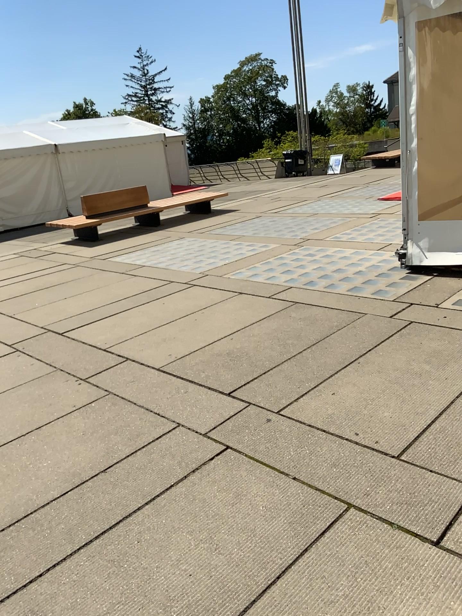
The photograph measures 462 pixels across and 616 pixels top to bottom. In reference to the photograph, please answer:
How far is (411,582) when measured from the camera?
1798mm

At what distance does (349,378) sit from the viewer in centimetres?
330

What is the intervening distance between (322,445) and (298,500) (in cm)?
43

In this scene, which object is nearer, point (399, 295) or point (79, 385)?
point (79, 385)

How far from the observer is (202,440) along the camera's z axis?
9.23 feet

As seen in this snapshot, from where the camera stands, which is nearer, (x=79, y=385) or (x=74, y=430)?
(x=74, y=430)

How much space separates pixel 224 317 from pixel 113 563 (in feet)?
9.37

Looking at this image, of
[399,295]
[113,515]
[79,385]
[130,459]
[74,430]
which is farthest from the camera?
[399,295]

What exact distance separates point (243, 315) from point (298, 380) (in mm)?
1464

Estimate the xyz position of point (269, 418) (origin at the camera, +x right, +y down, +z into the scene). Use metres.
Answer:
(0.23, 0.67, 2.94)

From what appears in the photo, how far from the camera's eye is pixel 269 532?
82.7 inches

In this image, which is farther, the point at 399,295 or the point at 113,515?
the point at 399,295

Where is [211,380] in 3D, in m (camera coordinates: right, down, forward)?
(-0.12, 0.53, 3.48)

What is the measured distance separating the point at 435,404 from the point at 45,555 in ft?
6.85

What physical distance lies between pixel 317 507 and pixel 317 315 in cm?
243

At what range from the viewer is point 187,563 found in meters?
1.99

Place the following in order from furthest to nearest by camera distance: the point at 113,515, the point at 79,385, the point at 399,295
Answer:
the point at 399,295 → the point at 79,385 → the point at 113,515

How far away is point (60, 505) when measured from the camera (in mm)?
2412

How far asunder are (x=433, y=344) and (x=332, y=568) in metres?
2.13

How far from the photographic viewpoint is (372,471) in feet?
7.82

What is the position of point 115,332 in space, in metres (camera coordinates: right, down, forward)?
(-1.05, 0.28, 4.71)

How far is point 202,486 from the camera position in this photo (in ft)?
8.01

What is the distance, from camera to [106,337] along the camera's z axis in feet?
15.1
